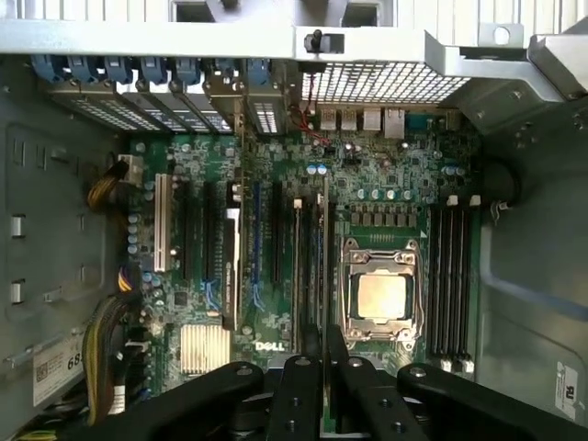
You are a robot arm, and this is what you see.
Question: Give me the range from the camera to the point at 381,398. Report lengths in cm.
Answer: 8.6cm.

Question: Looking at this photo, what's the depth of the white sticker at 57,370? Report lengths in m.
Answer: 0.246m.

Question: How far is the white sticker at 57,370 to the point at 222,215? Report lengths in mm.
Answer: 168mm.

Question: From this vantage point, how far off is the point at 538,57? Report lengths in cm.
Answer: 18.9cm.

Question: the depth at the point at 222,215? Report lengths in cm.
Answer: 32.6cm.

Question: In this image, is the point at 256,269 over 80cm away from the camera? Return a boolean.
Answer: False

